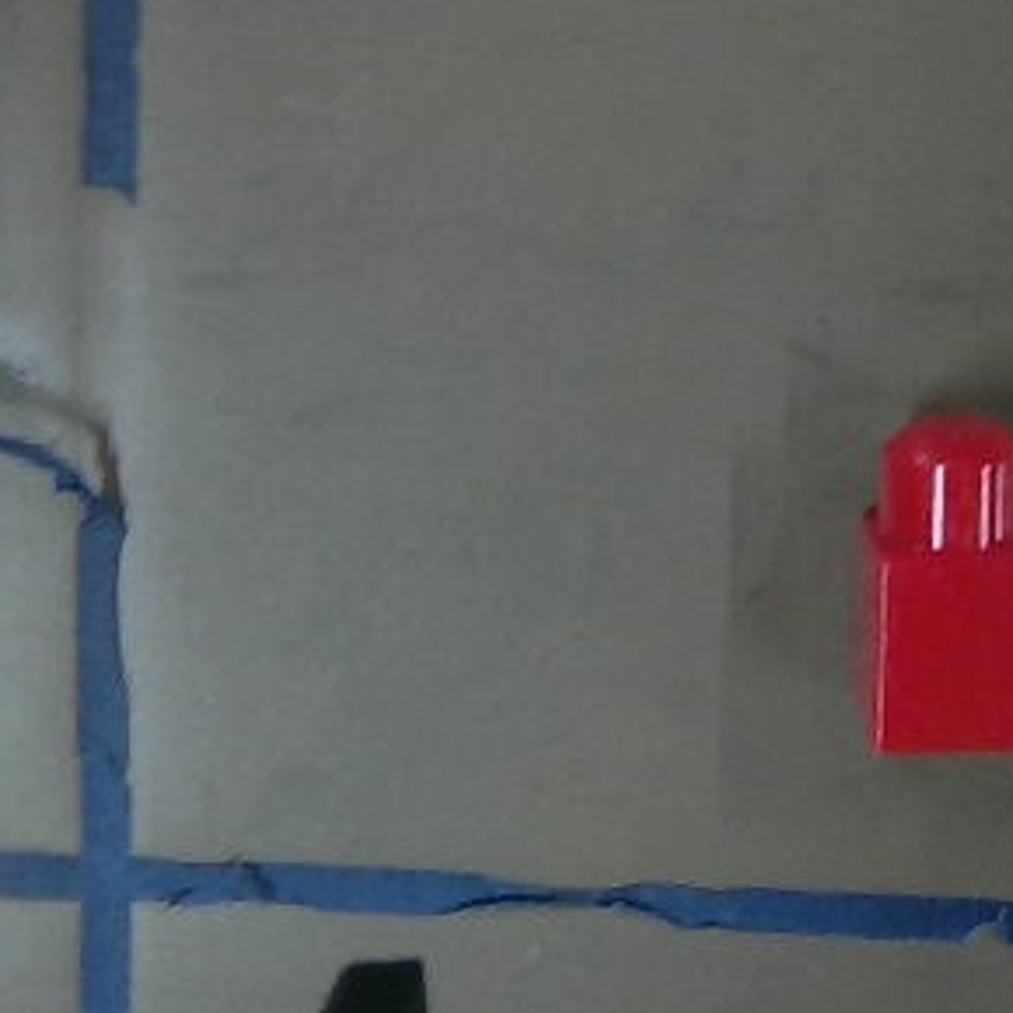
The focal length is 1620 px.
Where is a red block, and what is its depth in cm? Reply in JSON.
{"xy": [958, 571], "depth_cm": 28.5}
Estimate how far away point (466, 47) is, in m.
0.29
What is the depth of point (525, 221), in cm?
30.2
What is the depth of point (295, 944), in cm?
32.8
